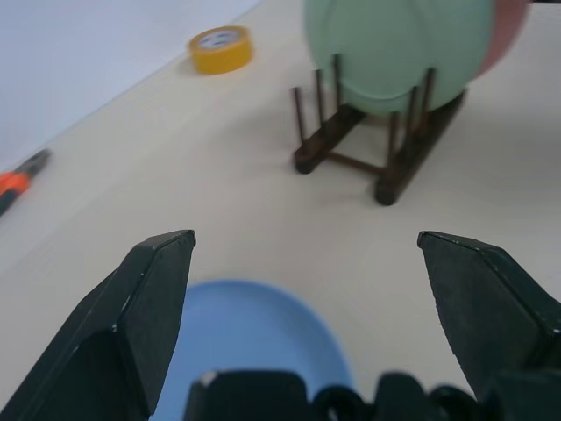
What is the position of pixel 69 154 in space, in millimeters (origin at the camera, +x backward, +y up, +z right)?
(-449, 74, -276)

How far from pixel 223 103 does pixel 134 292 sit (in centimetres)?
43.6

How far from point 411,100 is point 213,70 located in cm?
34.1

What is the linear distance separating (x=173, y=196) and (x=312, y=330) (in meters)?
0.203

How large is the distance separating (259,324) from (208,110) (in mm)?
314

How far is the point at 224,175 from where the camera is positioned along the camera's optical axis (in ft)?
1.192

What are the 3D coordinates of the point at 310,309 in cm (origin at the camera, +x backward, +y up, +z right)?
(-24.3, -6.8, 2.1)

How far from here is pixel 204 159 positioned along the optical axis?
1.271 feet

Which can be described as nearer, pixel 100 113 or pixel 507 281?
pixel 507 281

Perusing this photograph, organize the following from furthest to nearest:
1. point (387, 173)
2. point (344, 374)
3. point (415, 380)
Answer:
point (387, 173) > point (344, 374) > point (415, 380)

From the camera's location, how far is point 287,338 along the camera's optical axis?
23.5 cm

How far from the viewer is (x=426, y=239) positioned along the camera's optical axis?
0.102 m

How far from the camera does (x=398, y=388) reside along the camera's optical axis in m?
0.056

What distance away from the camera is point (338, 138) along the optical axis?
0.368 m

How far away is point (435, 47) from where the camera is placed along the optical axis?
0.280m

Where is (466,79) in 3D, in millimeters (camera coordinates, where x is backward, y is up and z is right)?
(-299, 115, 162)

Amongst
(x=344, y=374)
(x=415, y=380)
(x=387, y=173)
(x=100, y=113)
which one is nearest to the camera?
(x=415, y=380)

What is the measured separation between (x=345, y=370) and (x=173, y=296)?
16.1 cm

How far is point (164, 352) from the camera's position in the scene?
0.076 meters

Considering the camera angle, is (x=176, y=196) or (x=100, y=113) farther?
(x=100, y=113)

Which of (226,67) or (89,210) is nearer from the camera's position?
(89,210)

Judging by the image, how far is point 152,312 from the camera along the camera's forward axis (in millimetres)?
71

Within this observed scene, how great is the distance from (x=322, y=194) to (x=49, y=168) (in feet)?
1.152
